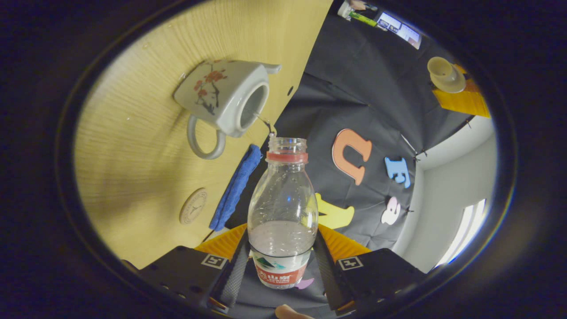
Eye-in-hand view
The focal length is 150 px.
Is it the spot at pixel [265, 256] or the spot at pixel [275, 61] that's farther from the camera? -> spot at pixel [275, 61]
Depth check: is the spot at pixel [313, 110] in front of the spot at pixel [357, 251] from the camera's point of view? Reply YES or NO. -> NO
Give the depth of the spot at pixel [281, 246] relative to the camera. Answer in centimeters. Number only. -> 9.9
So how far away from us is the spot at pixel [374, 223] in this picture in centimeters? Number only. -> 75.2
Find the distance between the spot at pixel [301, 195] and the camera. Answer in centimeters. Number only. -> 11.1
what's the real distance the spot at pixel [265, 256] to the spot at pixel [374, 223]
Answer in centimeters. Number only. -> 98.9
